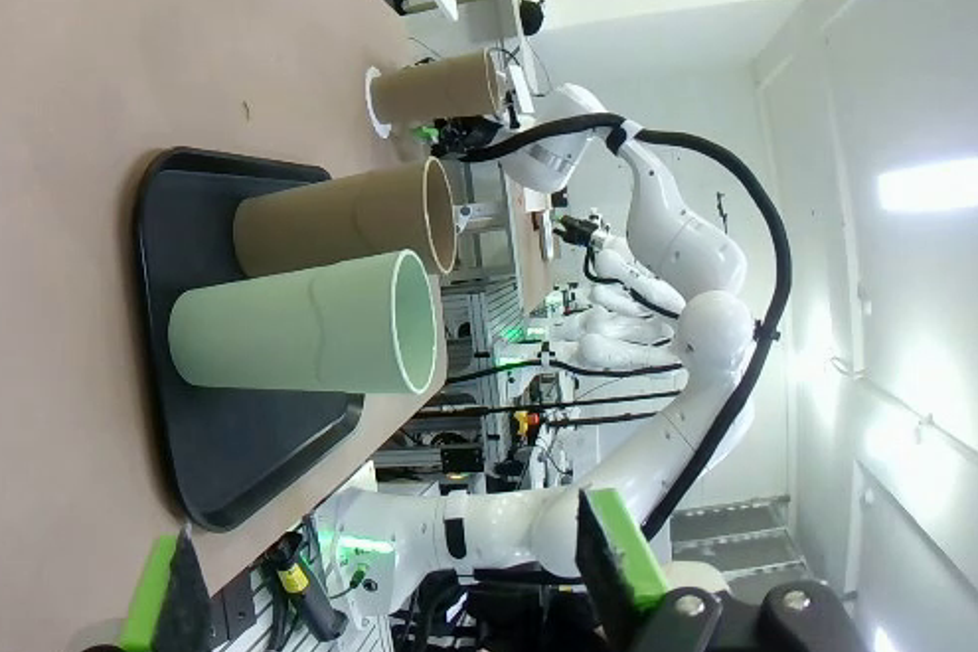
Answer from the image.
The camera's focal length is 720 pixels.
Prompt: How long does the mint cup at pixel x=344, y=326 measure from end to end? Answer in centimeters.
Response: 16.8

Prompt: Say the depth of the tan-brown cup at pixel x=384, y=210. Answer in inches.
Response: 18.9

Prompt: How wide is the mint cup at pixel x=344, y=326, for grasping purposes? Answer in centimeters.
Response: 6.9

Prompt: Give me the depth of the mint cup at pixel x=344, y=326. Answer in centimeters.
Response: 38.6

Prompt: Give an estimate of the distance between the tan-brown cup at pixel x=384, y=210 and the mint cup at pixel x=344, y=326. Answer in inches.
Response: 4.7

